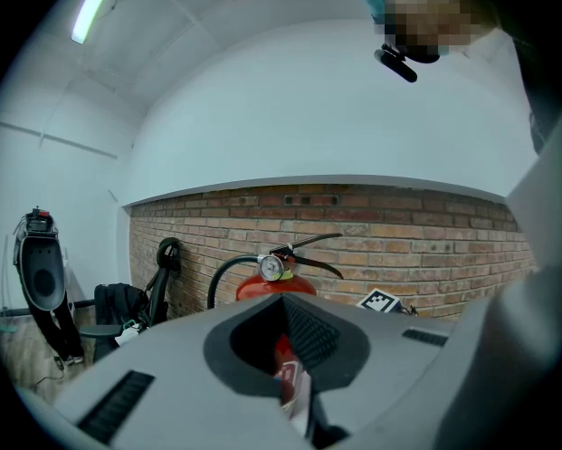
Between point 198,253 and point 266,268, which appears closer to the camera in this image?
point 266,268

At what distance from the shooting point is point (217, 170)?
0.570 meters

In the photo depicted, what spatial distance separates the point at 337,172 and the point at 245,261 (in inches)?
14.88

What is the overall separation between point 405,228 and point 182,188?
1.102 metres

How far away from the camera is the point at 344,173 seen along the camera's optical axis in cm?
39.8

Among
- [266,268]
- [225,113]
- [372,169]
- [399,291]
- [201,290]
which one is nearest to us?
[266,268]

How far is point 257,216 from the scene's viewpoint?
2.156ft

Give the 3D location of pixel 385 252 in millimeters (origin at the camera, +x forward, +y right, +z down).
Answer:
(463, 418, 108)

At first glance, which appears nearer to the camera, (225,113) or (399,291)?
(399,291)

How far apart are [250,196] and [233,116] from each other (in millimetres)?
423

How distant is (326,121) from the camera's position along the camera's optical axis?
1.352 feet

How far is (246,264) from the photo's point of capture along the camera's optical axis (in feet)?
2.164

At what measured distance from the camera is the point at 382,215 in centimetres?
47.7

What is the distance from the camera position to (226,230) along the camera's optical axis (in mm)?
715

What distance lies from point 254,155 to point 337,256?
1.724 feet

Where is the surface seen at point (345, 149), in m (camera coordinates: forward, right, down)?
(0.394, 0.211, -0.248)

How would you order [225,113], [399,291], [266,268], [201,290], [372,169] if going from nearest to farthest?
[266,268] → [372,169] → [399,291] → [225,113] → [201,290]

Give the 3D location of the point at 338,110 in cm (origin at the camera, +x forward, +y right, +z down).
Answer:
(39.6, 20.9, -42.5)

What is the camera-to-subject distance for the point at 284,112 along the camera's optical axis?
18.34 inches

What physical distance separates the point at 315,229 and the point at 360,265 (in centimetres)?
23.8

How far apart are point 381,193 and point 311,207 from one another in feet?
0.984

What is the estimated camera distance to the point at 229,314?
0.239ft

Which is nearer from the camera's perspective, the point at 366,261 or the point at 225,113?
the point at 366,261
